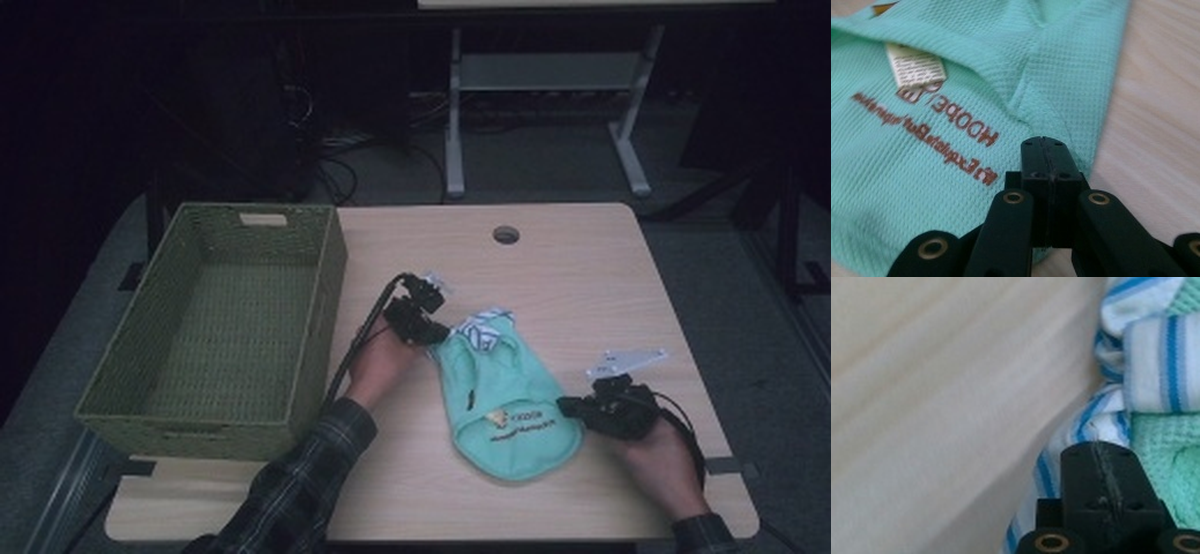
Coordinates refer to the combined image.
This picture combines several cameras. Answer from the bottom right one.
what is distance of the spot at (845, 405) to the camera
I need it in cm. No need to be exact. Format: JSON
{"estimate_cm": 13}

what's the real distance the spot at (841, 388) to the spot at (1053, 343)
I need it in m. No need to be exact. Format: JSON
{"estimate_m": 0.07}

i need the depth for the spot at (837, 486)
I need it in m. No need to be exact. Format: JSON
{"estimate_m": 0.12}

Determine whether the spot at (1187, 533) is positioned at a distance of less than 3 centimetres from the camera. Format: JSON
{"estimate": false}

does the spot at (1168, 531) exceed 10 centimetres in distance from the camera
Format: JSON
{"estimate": false}

